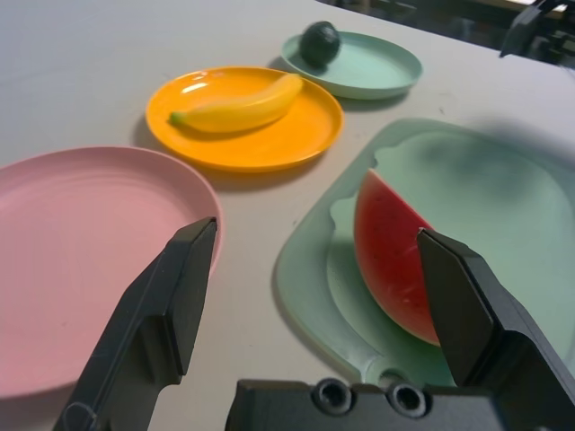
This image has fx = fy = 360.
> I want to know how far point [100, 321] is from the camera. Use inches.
7.9 in
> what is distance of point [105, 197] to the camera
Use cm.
26.8 cm
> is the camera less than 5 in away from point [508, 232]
no
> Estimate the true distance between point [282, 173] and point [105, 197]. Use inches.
5.6 in
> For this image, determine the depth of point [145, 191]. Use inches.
10.6 in
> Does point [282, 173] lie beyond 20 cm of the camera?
yes
